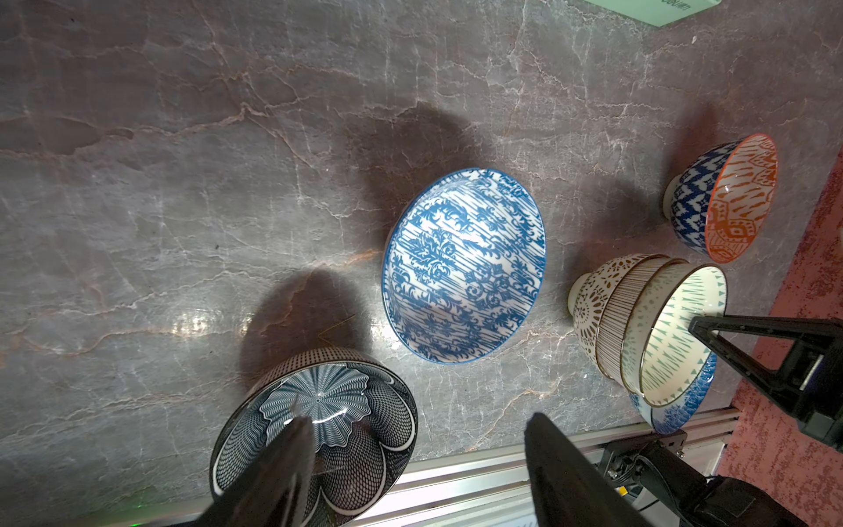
* **axial distance tip to the blue-white bowl @ (463,255):** 14.8 centimeters
* **side shift to align with the blue-white bowl @ (463,255):** right by 3.6 centimeters
